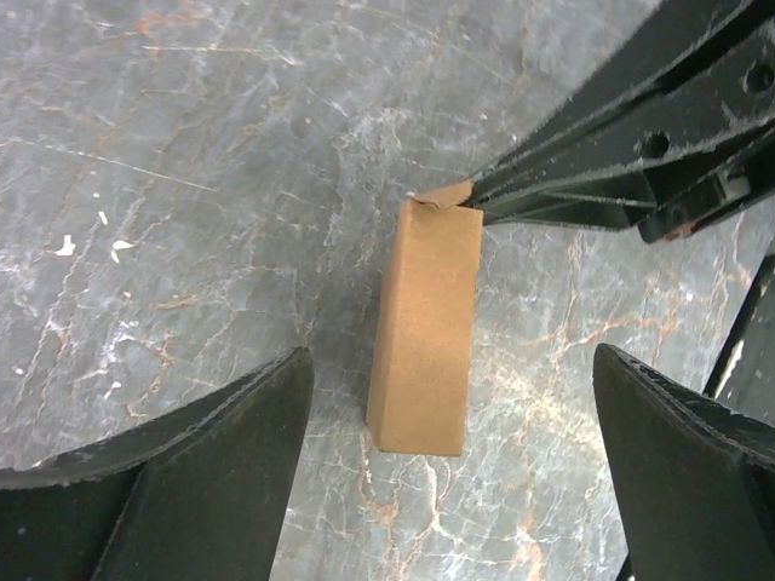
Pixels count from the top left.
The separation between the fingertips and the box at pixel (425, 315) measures 0.9 inches.
